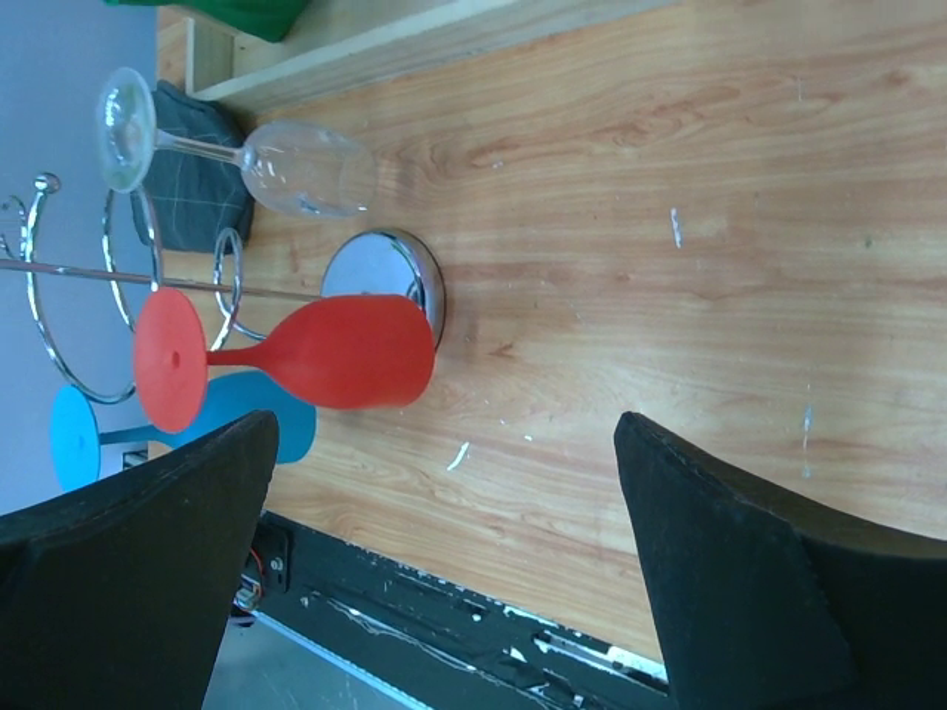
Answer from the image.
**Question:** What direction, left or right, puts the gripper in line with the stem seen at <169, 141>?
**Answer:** My answer: left.

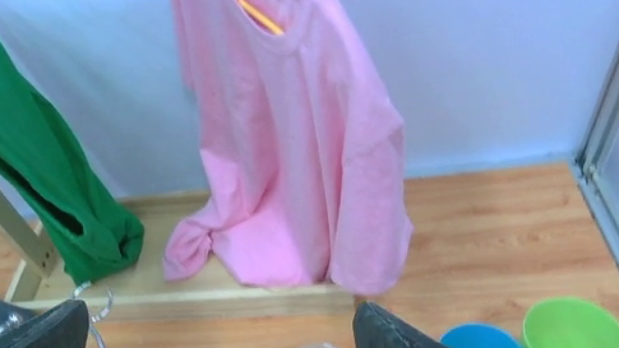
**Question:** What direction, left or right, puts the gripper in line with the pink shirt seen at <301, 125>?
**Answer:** My answer: right.

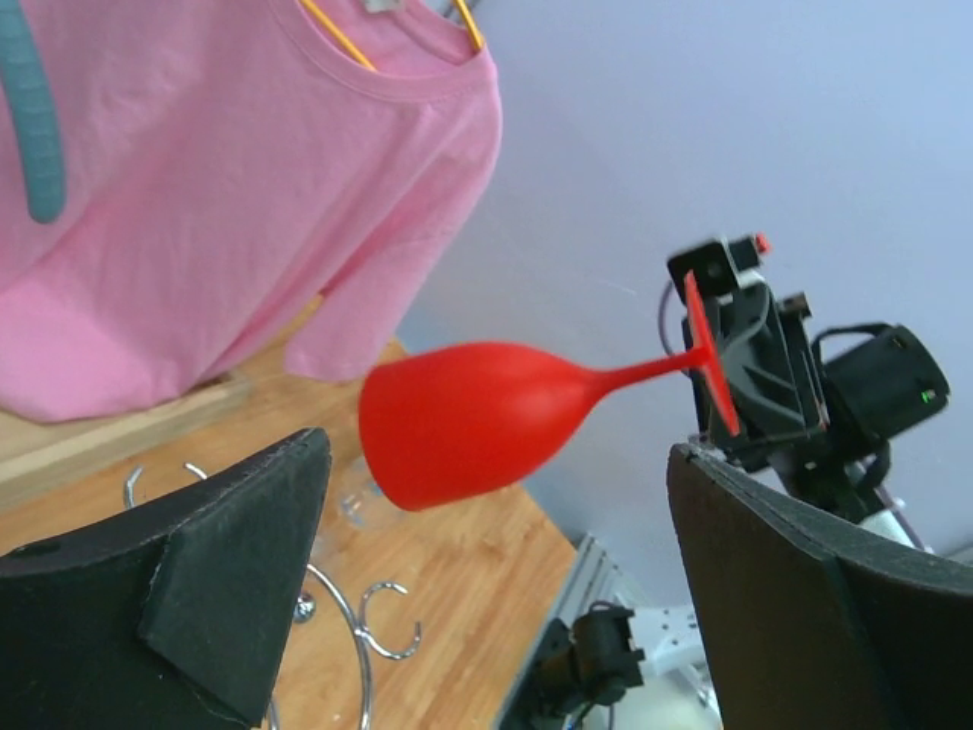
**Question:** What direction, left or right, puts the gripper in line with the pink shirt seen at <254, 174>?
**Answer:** My answer: left.

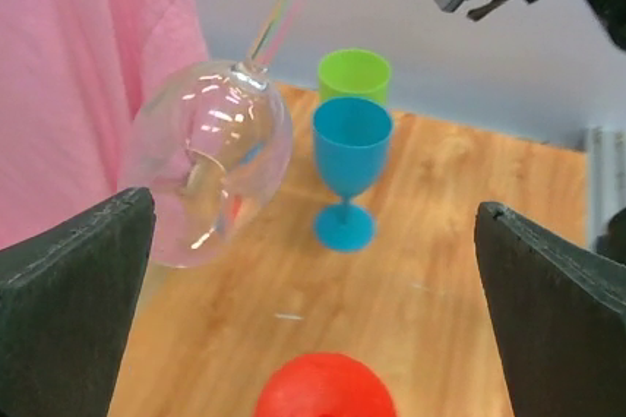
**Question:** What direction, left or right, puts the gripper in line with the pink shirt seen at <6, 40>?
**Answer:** My answer: left.

